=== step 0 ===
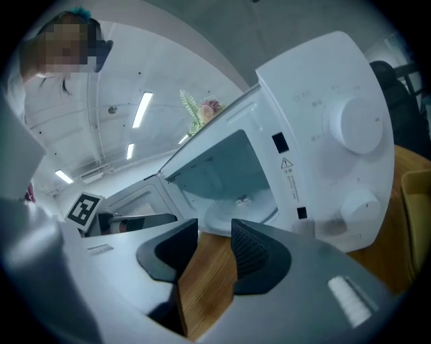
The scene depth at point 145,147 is 4.244 metres.
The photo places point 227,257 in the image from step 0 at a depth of 0.184 metres.
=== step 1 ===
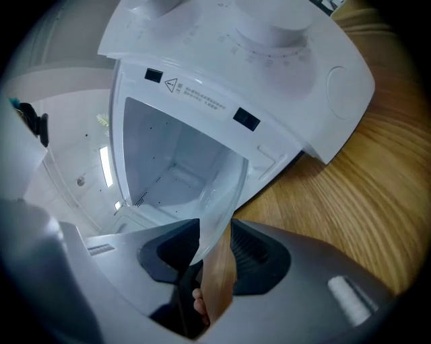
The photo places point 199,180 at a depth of 0.448 metres.
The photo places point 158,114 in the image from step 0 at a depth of 3.085 metres.
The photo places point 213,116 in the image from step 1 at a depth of 0.086 metres.
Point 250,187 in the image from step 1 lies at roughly 0.122 metres from the camera.
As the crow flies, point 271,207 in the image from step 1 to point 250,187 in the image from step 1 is 0.036 metres.
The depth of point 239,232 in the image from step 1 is 0.087 metres.
